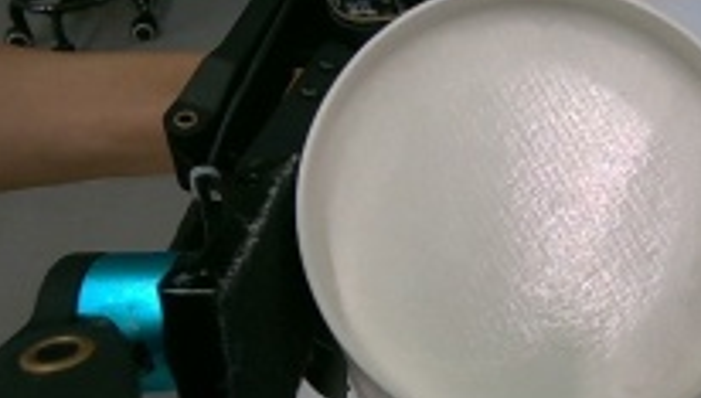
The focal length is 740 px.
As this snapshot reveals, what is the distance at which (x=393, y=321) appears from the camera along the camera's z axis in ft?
0.306

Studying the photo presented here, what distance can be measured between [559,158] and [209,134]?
0.095 m

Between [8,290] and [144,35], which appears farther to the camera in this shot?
[144,35]

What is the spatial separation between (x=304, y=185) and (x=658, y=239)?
0.153ft

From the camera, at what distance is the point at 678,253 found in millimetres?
92

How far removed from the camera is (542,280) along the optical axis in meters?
0.094

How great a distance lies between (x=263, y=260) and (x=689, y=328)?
0.054 meters

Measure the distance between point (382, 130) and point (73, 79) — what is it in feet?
0.791

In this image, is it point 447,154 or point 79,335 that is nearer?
point 79,335

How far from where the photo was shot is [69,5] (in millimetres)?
2238

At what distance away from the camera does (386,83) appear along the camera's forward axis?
0.333ft

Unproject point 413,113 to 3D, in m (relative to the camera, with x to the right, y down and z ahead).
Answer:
(0.009, -0.011, 0.101)

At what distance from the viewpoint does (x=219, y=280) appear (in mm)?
77

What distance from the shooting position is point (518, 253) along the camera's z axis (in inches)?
3.75

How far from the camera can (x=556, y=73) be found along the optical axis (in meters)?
0.101

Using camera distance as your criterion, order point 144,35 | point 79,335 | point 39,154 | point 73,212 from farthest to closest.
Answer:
point 144,35 > point 73,212 > point 39,154 > point 79,335

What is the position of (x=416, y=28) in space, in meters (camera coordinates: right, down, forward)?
(0.009, -0.023, 0.102)

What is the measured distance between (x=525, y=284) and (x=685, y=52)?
0.039m

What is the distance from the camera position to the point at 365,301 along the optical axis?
95 millimetres

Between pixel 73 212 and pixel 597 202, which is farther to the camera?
pixel 73 212

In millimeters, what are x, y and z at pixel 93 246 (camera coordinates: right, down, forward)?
(-482, 94, 1495)

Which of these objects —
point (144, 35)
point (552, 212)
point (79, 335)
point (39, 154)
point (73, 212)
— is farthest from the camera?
point (144, 35)
